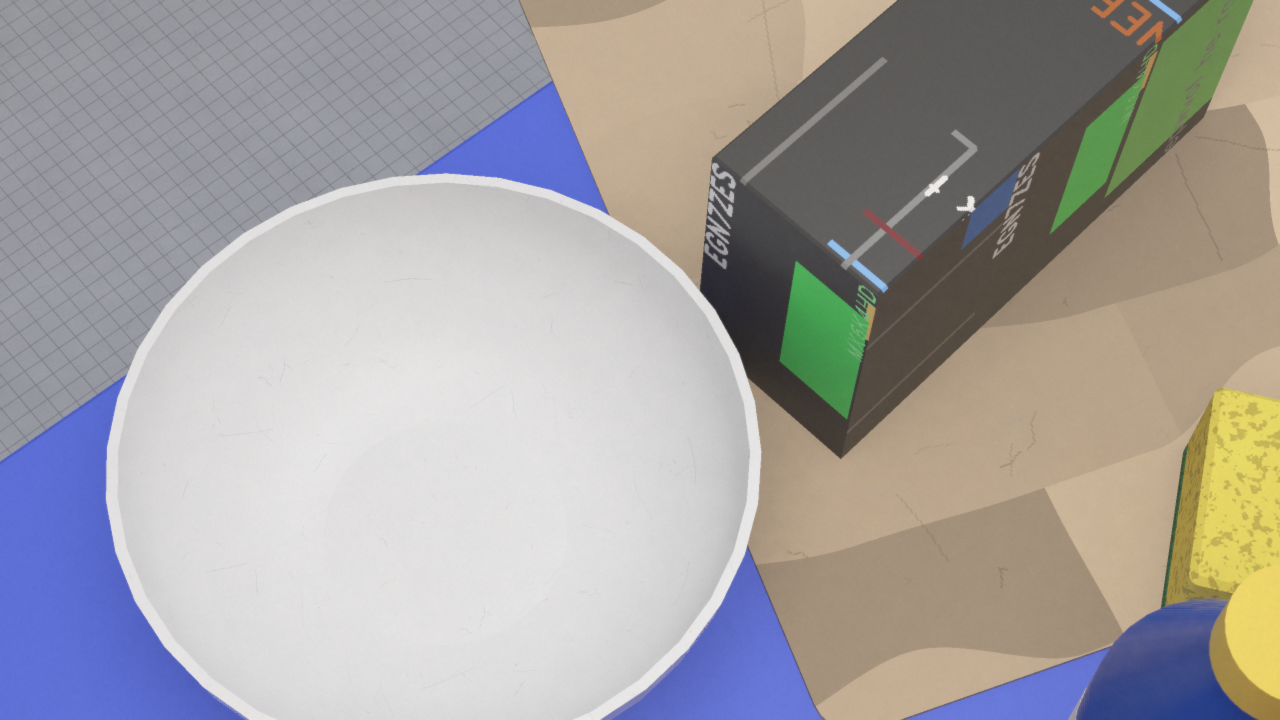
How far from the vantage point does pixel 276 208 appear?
150.4 cm

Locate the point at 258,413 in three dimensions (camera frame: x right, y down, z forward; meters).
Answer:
(-0.110, 0.015, 0.671)

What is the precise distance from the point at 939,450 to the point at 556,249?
0.13 m

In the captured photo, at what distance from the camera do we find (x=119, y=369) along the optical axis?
1447mm

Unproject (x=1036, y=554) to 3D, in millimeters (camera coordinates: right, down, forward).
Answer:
(115, 56, 672)

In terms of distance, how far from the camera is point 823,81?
628 mm

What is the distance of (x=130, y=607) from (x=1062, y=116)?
11.56 inches

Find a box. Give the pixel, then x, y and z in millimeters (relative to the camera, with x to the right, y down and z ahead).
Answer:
(938, 184), at (79, -46, 613)

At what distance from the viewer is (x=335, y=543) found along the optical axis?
2.185ft

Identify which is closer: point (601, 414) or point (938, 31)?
point (938, 31)

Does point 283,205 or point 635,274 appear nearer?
point 635,274

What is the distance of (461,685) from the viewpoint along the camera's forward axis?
645 mm

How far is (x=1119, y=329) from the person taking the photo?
0.71 metres

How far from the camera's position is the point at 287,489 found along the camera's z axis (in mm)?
671

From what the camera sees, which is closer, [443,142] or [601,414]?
[601,414]

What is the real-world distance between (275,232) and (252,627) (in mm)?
111

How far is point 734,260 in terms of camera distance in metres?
0.65

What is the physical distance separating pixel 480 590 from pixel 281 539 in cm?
5.9
